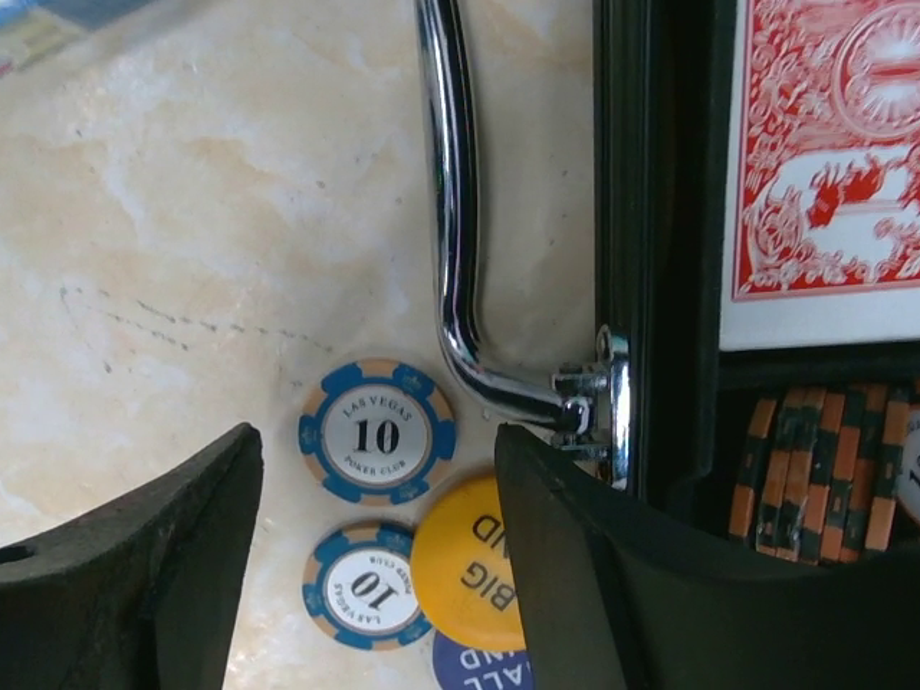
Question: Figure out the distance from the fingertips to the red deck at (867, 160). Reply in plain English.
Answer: Looks like 4.4 in.

